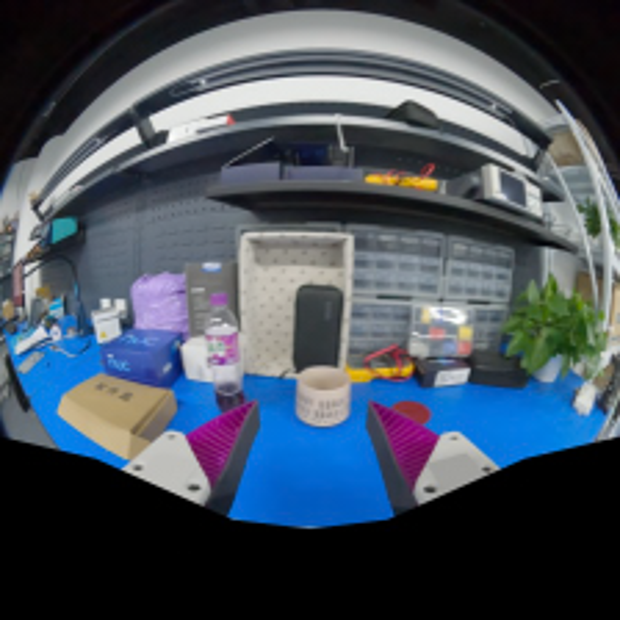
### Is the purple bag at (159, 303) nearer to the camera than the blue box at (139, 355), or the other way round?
the blue box

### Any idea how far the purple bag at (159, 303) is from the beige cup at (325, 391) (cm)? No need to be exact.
53 cm

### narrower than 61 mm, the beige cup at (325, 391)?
nope

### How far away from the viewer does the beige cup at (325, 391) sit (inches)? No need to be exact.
15 in

